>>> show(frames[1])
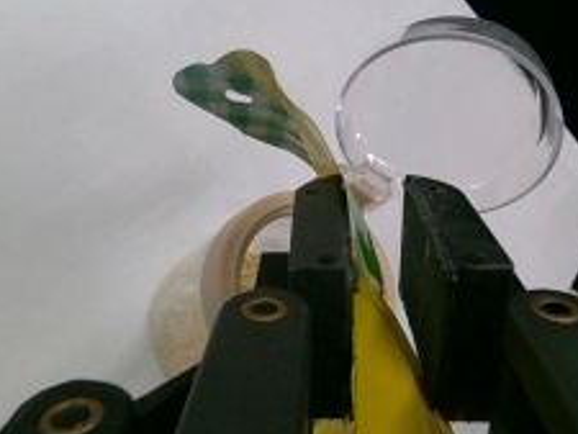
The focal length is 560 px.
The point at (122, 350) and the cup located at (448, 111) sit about 18.1 cm from each other.
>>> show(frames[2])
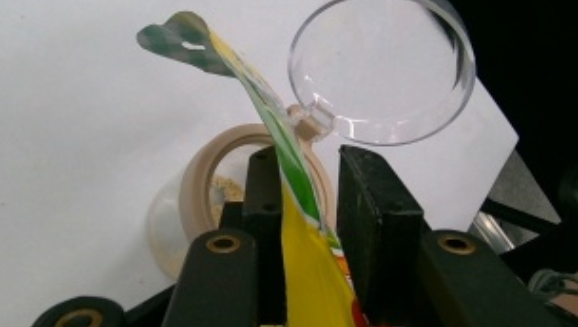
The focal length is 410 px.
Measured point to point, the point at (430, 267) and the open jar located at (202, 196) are 12.8 cm apart.
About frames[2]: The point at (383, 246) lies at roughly 7.9 cm from the camera.
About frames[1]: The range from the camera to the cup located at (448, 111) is 20.2 cm.
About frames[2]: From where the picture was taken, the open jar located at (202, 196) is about 18.3 cm away.
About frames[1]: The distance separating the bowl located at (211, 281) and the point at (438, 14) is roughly 36.5 cm.
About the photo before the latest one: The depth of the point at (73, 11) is 30.6 cm.
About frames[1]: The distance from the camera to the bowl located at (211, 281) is 20.1 cm.
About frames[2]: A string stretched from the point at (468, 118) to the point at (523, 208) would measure 125.2 cm.
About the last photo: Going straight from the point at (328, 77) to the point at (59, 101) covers 16.8 cm.
